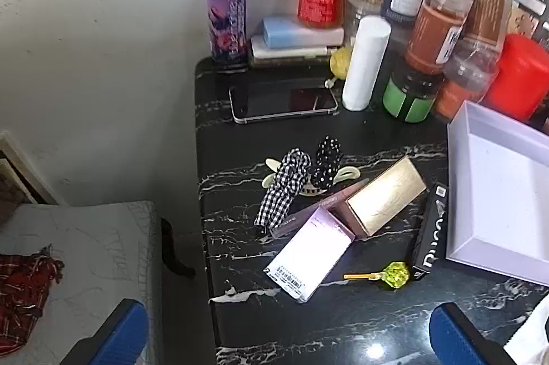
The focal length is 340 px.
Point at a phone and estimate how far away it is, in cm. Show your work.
Pixel: (272, 99)
Edges: (231, 105), (332, 93)
Span in the image = sqrt((332 - 231)**2 + (105 - 93)**2) = 102 px
Physical span ~ 14.6 cm
Distance = focal length * physical span / span in the image = 340 * 14.6 / 102 = 48.7 cm
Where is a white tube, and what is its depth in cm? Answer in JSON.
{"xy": [374, 31], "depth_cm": 36.2}
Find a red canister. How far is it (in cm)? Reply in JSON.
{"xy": [528, 69], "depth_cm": 35.7}
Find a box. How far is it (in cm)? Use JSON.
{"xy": [398, 184], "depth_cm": 35.6}
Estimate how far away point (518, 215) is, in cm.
39.2
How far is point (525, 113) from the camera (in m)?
0.417
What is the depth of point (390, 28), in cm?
37.1
